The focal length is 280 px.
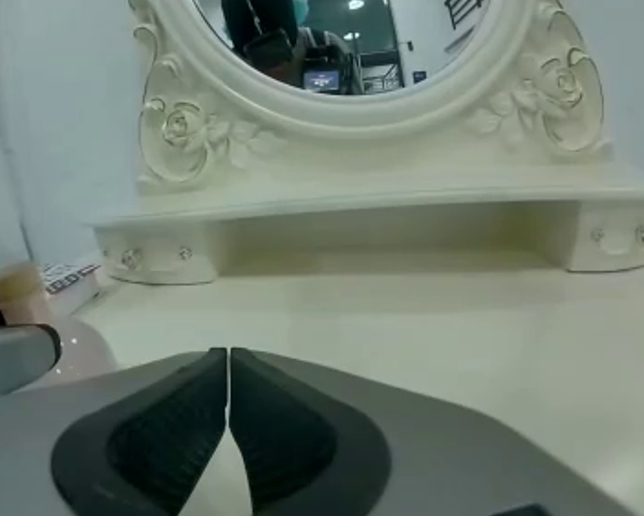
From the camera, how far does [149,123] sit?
12.48 inches

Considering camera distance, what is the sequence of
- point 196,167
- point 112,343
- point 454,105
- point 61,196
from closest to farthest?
point 112,343
point 454,105
point 196,167
point 61,196

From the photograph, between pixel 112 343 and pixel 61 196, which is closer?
pixel 112 343

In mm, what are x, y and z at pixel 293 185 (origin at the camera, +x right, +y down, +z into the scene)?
(-34, -94, 355)

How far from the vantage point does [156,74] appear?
28.5 centimetres

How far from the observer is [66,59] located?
28.3cm

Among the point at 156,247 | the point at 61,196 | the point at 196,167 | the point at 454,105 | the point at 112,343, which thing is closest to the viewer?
the point at 112,343

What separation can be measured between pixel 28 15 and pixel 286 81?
639 millimetres

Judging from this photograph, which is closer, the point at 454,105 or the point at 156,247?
the point at 156,247

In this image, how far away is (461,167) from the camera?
1.074 feet

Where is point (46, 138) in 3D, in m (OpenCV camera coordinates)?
(-0.565, -0.243, 0.350)

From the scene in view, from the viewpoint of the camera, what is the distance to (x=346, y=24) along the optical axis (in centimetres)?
30.3

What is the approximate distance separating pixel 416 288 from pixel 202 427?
0.24m

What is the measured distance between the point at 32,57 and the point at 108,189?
0.38 meters

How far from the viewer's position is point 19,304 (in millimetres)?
86

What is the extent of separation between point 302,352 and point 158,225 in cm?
19.4

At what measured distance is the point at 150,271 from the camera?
0.28m

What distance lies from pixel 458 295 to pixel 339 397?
222 millimetres

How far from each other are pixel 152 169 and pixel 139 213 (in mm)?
141

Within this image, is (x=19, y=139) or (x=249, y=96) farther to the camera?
(x=19, y=139)

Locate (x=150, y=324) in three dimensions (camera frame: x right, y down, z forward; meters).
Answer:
(-0.156, 0.070, 0.227)

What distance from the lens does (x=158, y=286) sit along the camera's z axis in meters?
0.29

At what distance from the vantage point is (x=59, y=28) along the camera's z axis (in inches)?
9.90
